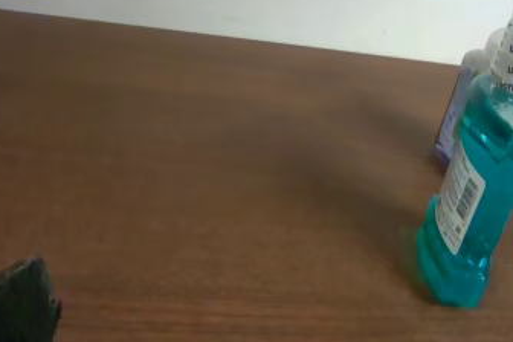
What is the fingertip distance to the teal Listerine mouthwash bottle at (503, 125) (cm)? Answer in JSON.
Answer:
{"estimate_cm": 19.9}
